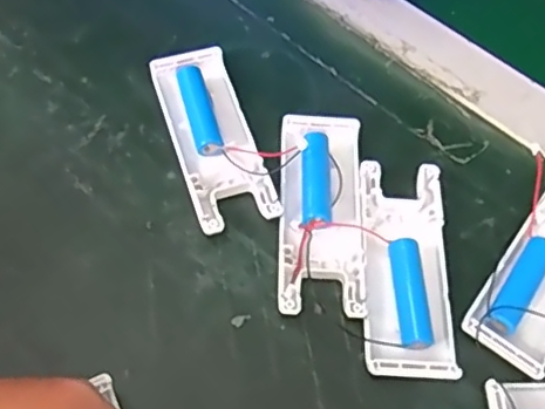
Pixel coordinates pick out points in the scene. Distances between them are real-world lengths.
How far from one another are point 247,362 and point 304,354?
25mm

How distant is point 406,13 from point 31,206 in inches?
9.37

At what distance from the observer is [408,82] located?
0.372m

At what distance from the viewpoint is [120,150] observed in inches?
13.45

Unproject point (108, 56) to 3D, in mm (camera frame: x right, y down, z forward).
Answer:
(-91, -81, 369)

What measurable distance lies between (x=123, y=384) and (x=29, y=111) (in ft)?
0.492

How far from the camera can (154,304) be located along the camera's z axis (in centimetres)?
30.6

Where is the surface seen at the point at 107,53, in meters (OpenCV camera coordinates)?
(-0.091, -0.084, 0.370)

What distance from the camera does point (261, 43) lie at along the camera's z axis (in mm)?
378

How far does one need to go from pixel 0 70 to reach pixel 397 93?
0.215 meters

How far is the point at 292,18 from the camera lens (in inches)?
15.24

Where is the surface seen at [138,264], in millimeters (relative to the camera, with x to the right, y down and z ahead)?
(-62, 28, 314)

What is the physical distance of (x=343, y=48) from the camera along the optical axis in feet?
1.246

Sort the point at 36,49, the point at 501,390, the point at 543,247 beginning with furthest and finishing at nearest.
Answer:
1. the point at 36,49
2. the point at 543,247
3. the point at 501,390

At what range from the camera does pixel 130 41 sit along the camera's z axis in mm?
375

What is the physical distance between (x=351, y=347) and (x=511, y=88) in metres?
0.176

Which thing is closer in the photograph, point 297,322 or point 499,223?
point 297,322

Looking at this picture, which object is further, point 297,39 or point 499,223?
point 297,39

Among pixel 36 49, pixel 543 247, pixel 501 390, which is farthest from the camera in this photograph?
pixel 36 49

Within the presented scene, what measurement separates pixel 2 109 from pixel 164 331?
0.147m

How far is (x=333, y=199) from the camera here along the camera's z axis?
0.332 meters

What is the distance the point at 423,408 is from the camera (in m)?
0.296
